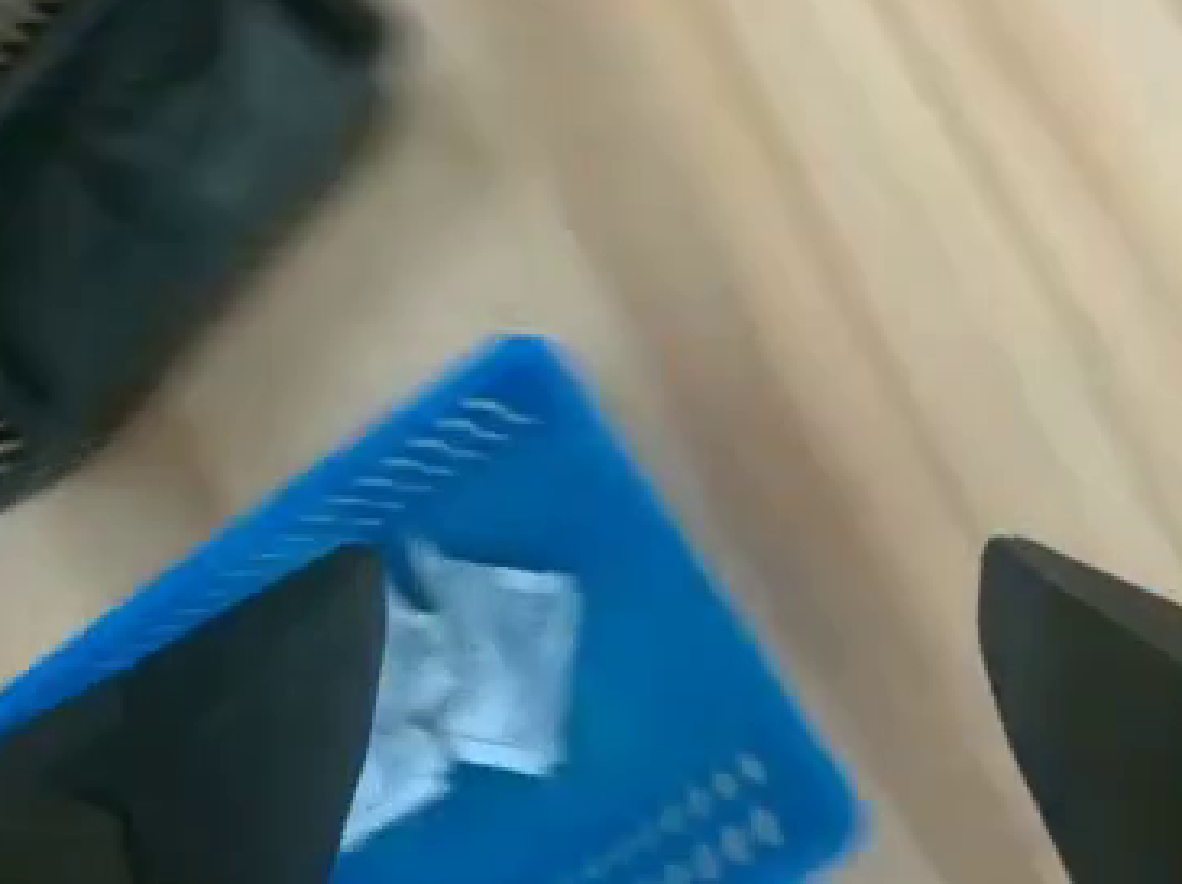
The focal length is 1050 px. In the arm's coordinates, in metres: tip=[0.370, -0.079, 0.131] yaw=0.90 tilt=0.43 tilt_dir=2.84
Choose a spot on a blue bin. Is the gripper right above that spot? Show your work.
Blue bin: pixel (574, 872)
Spot straight below the gripper: (739, 506)
Offset right in the picture ≈ -0.038 m
Offset up in the picture ≈ -0.087 m
Picture right, in the arm's axes = (cos(yaw), sin(yaw)) = (cos(0.90), sin(0.90)) = (0.622, 0.783)
Picture up, in the arm's axes = (-sin(yaw), cos(yaw)) = (-0.783, 0.622)
Move = offset right · picture right + offset up · picture up = -0.038 · (0.622, 0.783) + (-0.087) · (-0.783, 0.622) = (0.044, -0.084) m
Goal = tip + move = (0.370, -0.079) + (0.044, -0.084) = (0.414, -0.163) m
Distance to move = √(0.044² + (-0.084)²) = 0.095 m
Lined up (within 0.02 m)? 0.095 ≥ 0.02, so no
